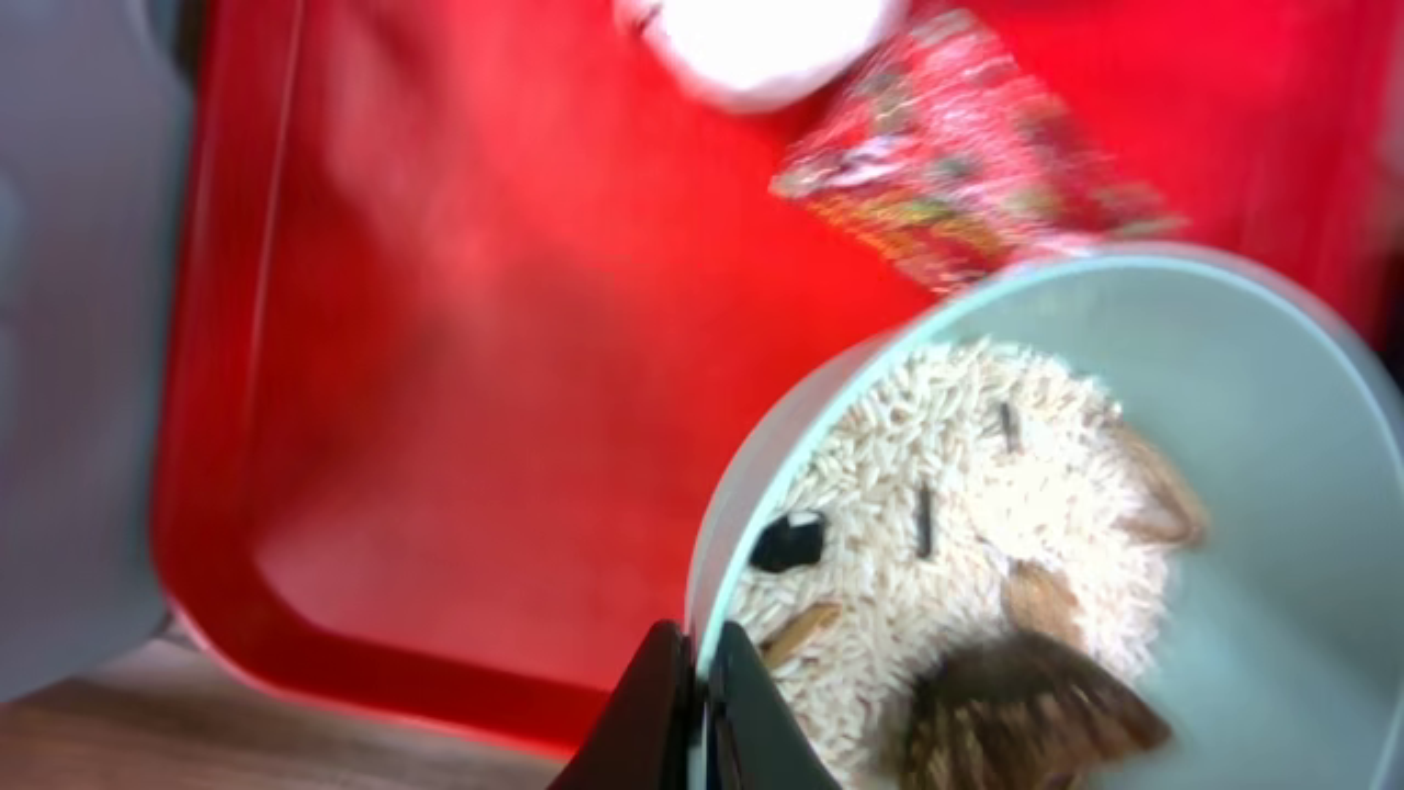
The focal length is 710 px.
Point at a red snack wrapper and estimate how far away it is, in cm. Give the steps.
Position in the image: (948, 165)
Endpoints: (898, 265), (1061, 102)
Apparent size = sqrt((1061 - 898)^2 + (265 - 102)^2) = 231 px
Actual size: about 5.9 cm
Distance from the camera = focal length * actual size / apparent size = 710 * 5.9 / 231 = 18.1 cm
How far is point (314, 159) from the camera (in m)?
0.197
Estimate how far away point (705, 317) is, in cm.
19.3
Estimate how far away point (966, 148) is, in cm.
17.5
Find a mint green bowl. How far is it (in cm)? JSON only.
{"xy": [1251, 385], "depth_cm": 10.7}
